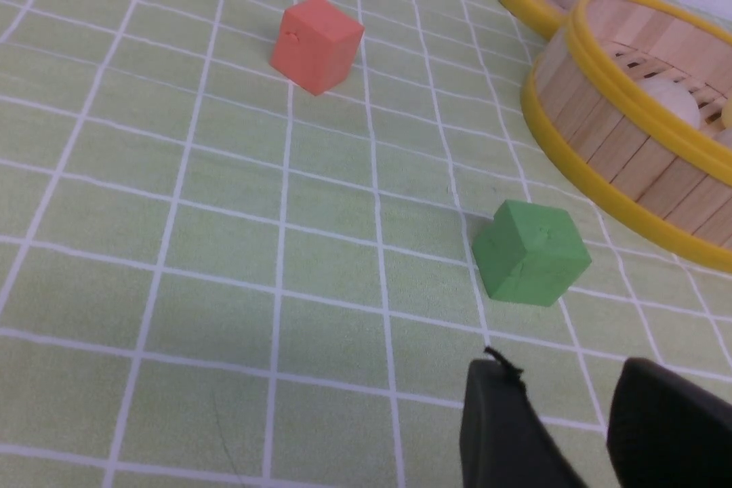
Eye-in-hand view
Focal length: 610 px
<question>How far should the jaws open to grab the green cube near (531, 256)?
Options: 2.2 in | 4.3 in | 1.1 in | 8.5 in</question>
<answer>2.2 in</answer>
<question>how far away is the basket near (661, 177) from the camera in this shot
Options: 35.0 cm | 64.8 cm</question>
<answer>35.0 cm</answer>
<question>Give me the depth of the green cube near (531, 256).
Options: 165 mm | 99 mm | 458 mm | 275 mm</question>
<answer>275 mm</answer>
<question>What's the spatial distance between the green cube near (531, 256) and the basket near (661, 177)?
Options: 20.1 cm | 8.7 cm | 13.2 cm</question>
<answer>13.2 cm</answer>
